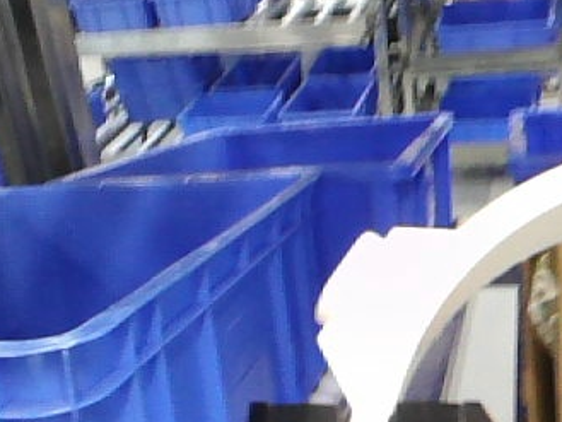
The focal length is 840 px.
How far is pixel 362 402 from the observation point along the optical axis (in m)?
0.169

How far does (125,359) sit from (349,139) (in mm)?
786

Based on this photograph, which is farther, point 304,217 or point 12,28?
point 12,28

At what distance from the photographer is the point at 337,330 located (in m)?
0.189

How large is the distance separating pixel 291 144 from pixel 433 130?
26.2 cm

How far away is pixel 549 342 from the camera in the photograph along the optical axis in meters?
0.458

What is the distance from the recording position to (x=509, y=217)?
20.8 centimetres

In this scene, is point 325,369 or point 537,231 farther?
point 325,369

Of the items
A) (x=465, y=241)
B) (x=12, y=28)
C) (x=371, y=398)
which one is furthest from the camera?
(x=12, y=28)

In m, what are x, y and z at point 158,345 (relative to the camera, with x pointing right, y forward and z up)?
(-0.066, 0.463, -0.073)

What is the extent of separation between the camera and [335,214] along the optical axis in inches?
32.25

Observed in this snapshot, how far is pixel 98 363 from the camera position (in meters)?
0.415

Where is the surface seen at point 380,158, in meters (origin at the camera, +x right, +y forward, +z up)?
(0.136, 1.160, 0.074)

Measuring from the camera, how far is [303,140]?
120.0 cm

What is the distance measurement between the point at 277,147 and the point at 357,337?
1.035 m

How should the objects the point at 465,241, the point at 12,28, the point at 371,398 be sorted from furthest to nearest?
the point at 12,28, the point at 465,241, the point at 371,398

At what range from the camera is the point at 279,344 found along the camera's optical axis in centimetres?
68.2

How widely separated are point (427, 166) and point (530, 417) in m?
0.490

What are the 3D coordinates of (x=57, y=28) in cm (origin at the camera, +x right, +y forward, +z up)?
(-27.8, 111.0, 22.9)

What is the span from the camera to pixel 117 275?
0.810 metres

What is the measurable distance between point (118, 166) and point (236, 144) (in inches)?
12.32

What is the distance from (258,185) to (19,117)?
477 mm
